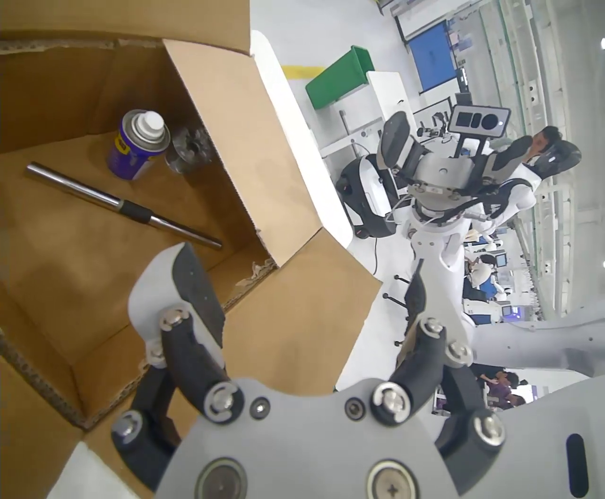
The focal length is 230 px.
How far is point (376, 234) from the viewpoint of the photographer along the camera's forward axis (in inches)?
77.52

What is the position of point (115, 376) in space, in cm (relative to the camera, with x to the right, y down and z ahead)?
(-15.2, 10.0, 16.7)

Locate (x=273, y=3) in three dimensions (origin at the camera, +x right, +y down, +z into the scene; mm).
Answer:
(-282, -1948, 1652)

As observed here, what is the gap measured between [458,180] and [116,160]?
381 mm

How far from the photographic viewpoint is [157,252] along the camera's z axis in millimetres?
295

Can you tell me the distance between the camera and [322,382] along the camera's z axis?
203 millimetres

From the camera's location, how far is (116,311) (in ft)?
0.834

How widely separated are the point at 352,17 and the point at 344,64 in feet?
7.260

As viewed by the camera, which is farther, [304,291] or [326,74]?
[326,74]

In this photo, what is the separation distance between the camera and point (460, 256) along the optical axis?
0.377 metres

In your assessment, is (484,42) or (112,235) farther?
(484,42)

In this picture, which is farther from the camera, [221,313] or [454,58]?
[454,58]

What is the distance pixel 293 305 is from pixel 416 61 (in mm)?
6226

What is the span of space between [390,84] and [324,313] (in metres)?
1.739

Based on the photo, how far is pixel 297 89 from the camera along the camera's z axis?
1699 millimetres

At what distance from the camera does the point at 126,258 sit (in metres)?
0.268

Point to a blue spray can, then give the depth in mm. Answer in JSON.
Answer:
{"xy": [137, 143], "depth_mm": 211}

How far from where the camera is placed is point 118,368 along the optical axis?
0.178 metres

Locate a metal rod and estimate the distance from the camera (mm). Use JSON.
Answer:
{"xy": [123, 205], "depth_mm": 260}
